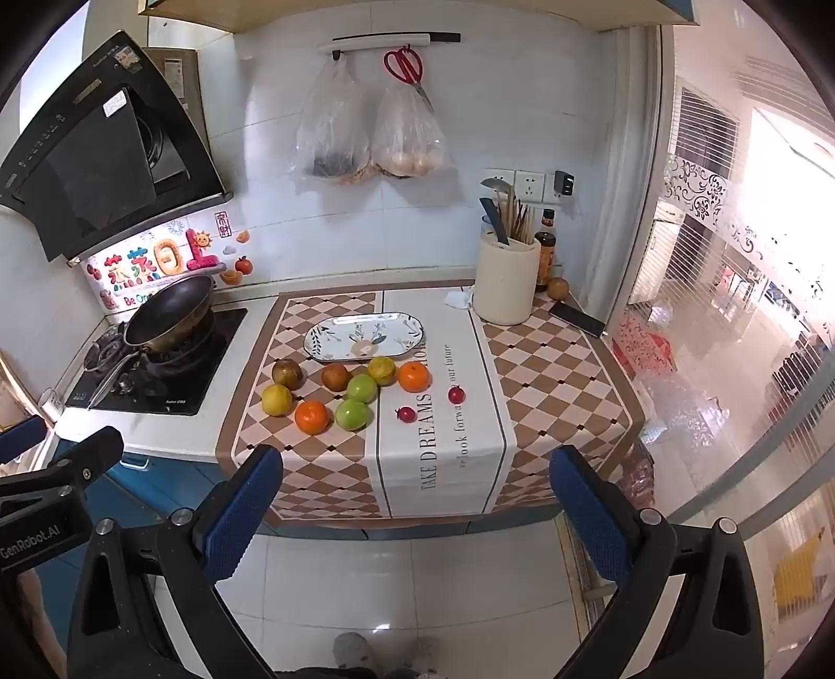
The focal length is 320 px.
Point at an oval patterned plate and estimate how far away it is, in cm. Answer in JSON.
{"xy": [343, 338], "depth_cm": 75.5}
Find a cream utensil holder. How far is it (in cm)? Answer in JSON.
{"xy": [505, 272], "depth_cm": 68.4}
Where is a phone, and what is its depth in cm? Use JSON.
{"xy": [561, 309], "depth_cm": 81.1}
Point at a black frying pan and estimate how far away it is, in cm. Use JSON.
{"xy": [163, 322], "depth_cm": 73.0}
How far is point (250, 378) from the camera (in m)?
0.671
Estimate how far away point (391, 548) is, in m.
1.060
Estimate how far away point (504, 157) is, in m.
0.692
